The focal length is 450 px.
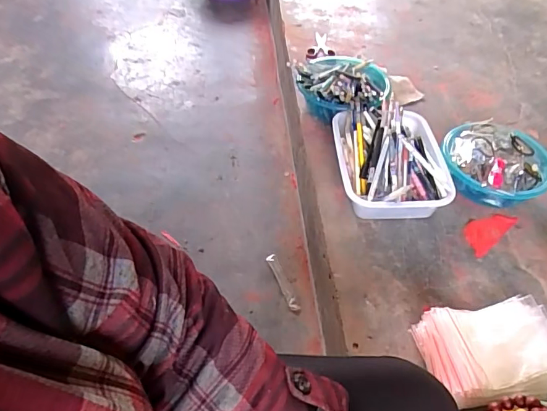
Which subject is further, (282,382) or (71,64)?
(71,64)

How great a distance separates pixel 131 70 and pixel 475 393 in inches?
57.98

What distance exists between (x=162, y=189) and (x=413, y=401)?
0.946 metres

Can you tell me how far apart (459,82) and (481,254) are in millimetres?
595

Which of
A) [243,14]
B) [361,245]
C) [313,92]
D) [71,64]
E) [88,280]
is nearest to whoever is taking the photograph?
[88,280]

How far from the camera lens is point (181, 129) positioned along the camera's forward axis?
1.411 m

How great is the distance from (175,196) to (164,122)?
312 millimetres

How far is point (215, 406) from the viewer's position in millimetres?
345

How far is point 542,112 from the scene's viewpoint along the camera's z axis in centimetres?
115.2

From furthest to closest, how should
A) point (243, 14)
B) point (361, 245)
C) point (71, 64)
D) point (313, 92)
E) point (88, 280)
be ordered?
point (243, 14) → point (71, 64) → point (313, 92) → point (361, 245) → point (88, 280)

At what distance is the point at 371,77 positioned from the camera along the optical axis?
1.140m

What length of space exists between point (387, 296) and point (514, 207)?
0.360 meters

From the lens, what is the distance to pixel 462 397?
61.4cm

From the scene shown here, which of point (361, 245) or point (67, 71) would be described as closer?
point (361, 245)

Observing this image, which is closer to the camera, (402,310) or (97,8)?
(402,310)

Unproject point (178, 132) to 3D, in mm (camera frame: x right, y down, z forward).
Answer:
(-283, -221, 1388)

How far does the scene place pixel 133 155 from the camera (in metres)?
1.335

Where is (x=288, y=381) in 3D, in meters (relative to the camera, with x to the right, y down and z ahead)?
(0.013, 0.147, 0.379)

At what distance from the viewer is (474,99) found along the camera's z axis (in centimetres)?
117.8

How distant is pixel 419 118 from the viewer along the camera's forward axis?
0.998 metres

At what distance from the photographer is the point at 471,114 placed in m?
1.133

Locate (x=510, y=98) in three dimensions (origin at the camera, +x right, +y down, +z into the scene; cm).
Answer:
(64.3, -29.0, 119.1)

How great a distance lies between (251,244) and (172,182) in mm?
312
